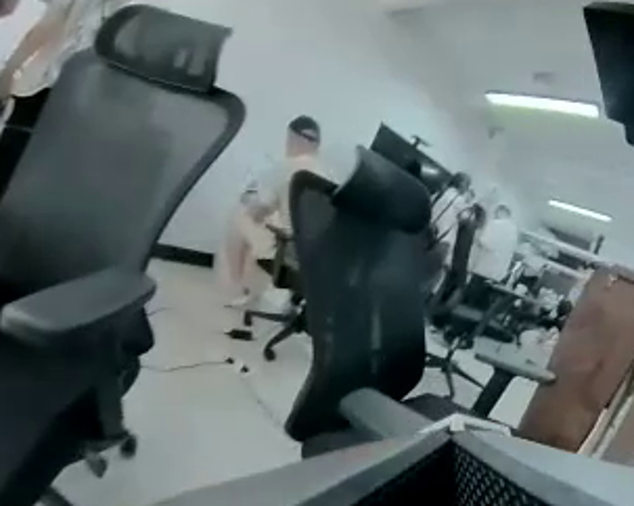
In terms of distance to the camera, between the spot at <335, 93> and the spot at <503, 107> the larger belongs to the spot at <503, 107>.
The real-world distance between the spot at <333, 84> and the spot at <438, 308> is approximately 2.11 metres.
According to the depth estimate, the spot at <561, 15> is 1.60 metres from the camera.
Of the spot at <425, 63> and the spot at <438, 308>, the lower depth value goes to the spot at <438, 308>.
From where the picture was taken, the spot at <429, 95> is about 3.18 metres away.
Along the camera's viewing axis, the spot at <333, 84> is 2.69 metres out.
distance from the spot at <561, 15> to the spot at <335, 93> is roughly 1.97 metres
